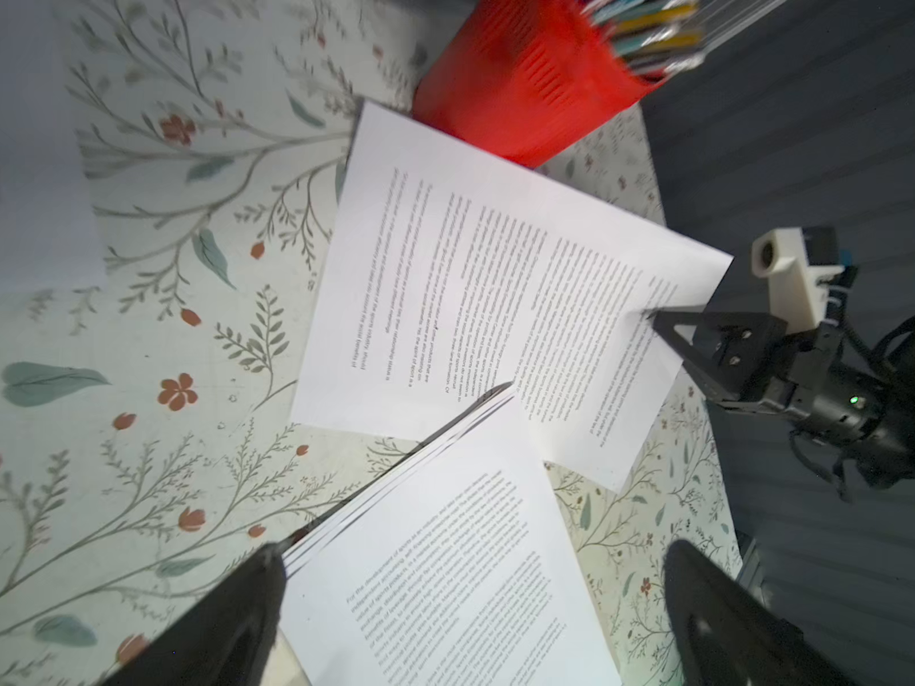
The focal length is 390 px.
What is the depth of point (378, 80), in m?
0.29
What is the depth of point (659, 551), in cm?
45.6
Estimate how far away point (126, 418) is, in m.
0.18
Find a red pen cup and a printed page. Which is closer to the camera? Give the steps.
Red pen cup: pixel (528, 82), depth ≈ 22.8 cm
Printed page: pixel (490, 277), depth ≈ 30.1 cm
Compare the depths: 22.8 < 30.1
Answer: red pen cup
